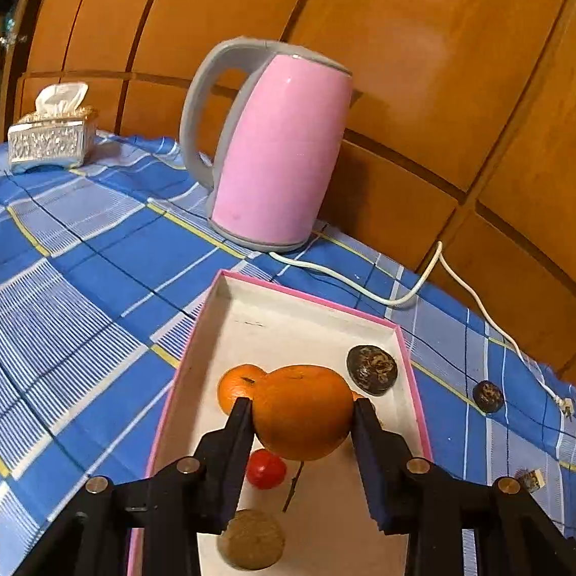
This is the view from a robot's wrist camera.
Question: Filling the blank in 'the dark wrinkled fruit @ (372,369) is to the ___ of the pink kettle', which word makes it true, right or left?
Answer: Right

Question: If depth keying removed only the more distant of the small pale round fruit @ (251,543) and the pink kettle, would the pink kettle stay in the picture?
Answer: No

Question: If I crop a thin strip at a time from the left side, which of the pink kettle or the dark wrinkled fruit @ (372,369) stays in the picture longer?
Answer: The dark wrinkled fruit

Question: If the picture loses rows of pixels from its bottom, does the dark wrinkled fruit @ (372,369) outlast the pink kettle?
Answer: No

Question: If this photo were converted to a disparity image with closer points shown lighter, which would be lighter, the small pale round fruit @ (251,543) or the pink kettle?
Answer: The small pale round fruit

